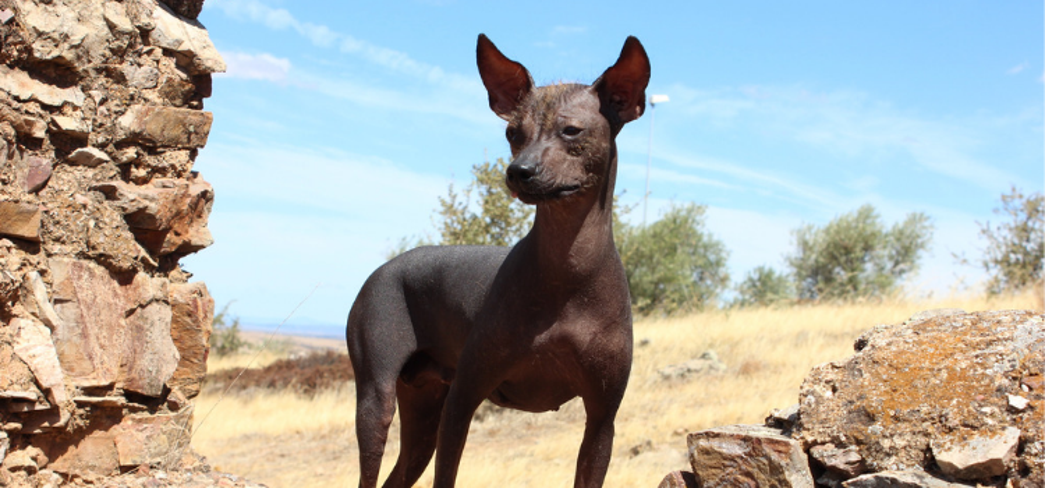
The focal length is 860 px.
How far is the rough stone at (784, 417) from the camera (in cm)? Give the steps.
Edge pixels: (764, 424), (799, 415)
True size ≈ 17.4 cm
Size in the image = √((799 − 764)² + (424 − 415)²) = 36 px
Depth = focal length × true size / size in the image = 860 × 17.4 / 36 = 415.7 cm
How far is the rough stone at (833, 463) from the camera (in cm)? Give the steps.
Edge pixels: (809, 454), (864, 465)
True size ≈ 24.3 cm
Size in the image = √((864 − 809)² + (465 − 454)²) = 56 px
Depth = focal length × true size / size in the image = 860 × 24.3 / 56 = 373.2 cm
